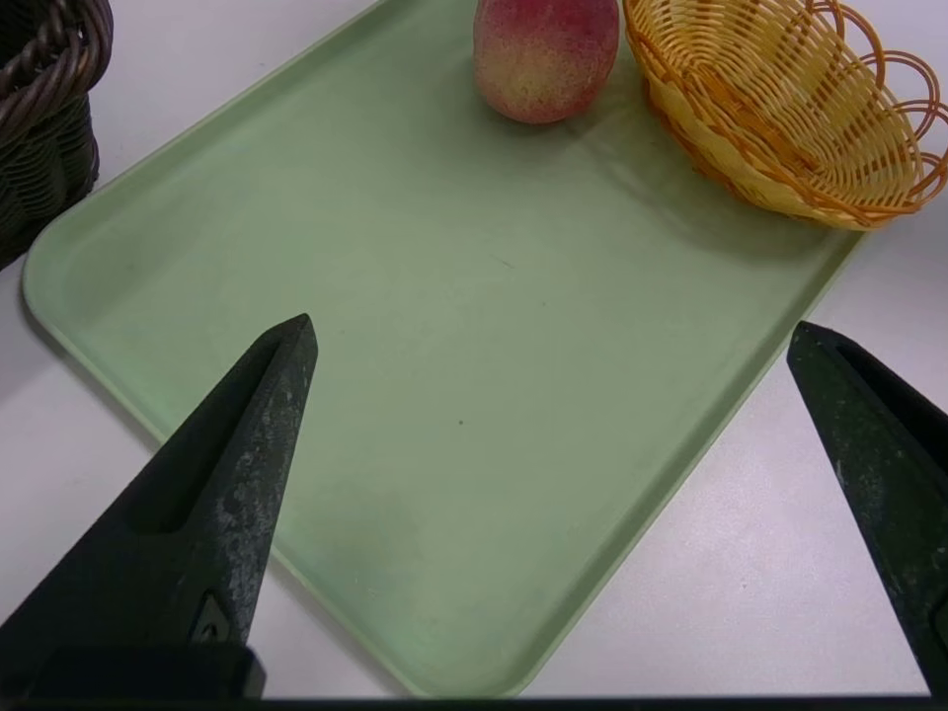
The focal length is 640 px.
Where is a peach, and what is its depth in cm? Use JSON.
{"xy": [544, 40], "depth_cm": 27.5}
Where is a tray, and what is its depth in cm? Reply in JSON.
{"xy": [553, 297], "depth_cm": 30.0}
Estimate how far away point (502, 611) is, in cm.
25.2
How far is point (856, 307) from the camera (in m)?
0.33
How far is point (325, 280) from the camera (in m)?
0.29
